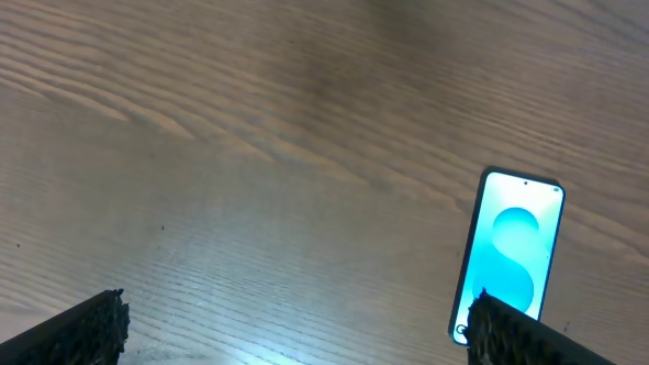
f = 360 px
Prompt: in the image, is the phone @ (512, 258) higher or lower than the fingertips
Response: In the image, the phone @ (512, 258) appears higher than the fingertips.

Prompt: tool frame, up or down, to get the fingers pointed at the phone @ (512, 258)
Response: Move the gripper down.

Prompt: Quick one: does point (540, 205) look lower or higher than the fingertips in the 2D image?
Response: Point (540, 205) is higher in the 2D image.

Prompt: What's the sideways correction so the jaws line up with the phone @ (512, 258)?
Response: I'd say 188 mm right.

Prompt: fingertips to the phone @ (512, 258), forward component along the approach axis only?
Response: About 184 mm.

